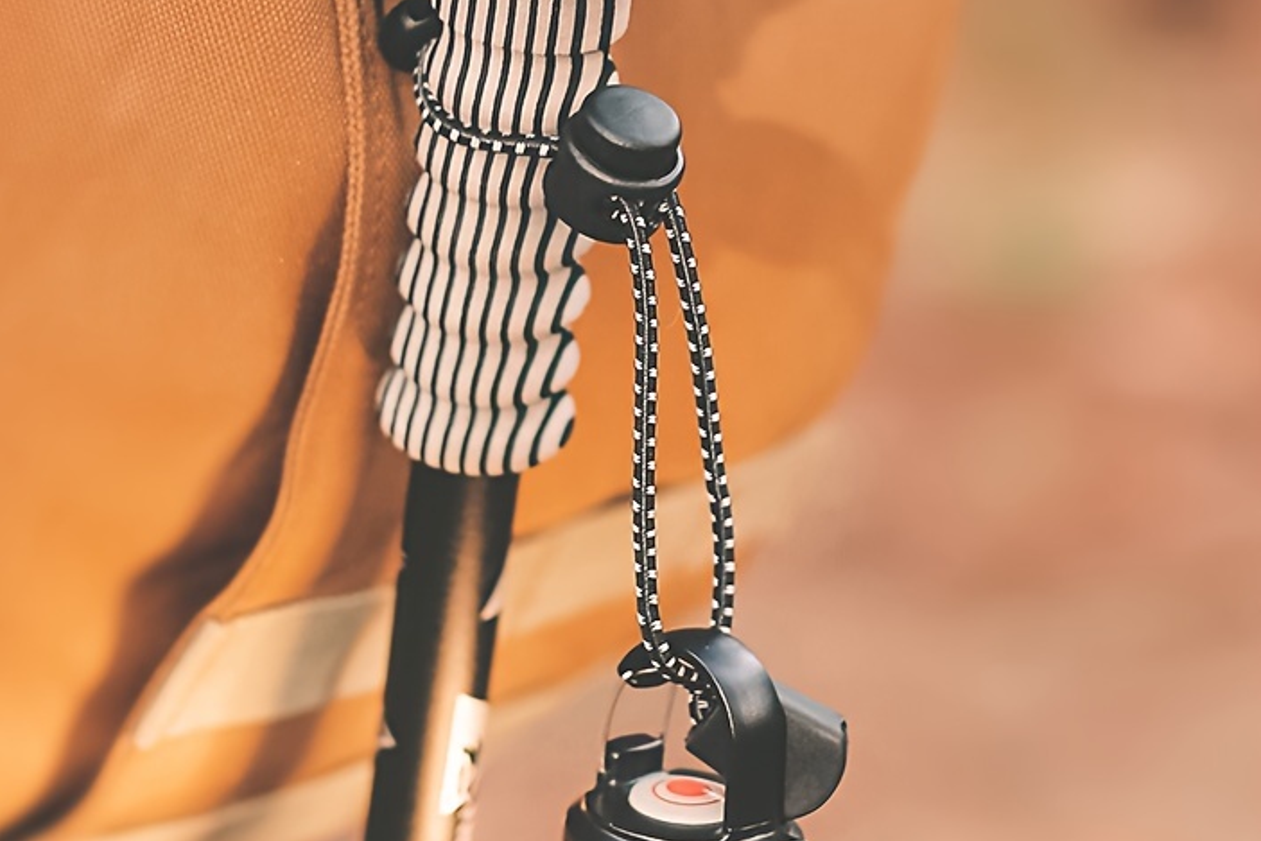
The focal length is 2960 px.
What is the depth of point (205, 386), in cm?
58.3
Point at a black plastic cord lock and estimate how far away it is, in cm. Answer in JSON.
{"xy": [614, 162], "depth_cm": 50.8}
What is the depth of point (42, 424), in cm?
58.6
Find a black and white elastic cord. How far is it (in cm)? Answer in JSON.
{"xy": [650, 442], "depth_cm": 53.1}
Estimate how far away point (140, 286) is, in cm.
57.3
